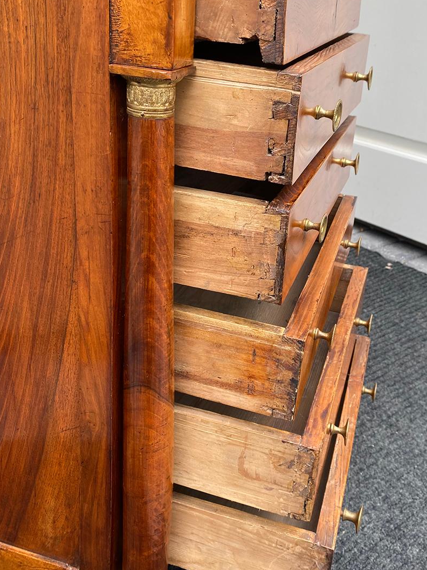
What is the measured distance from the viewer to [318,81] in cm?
60

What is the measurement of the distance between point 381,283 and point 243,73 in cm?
112

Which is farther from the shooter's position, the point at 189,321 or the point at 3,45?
the point at 189,321

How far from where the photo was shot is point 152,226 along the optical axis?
521mm

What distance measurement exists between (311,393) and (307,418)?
128mm

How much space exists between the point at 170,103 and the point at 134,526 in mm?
379

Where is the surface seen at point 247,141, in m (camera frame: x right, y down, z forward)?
(0.03, -0.11, 0.53)

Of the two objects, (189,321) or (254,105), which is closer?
(254,105)

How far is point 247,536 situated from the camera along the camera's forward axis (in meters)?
0.66

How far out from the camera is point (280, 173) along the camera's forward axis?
53 centimetres

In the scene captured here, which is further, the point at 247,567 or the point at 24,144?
the point at 247,567

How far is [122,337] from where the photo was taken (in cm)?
58

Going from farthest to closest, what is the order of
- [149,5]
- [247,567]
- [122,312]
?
[247,567]
[122,312]
[149,5]

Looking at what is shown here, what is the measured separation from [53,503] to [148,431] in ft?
0.46

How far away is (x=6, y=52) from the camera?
19.7 inches

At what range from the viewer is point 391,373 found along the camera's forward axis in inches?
48.8

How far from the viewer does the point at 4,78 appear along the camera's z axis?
20.0 inches

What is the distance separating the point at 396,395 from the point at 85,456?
712 mm

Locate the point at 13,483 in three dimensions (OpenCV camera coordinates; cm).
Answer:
(-19, 19, 66)

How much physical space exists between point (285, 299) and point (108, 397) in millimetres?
309

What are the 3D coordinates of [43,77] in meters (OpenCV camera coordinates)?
(-0.13, -0.16, 0.50)

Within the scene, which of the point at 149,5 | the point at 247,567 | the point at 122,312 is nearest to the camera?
the point at 149,5

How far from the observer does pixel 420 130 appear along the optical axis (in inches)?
63.2
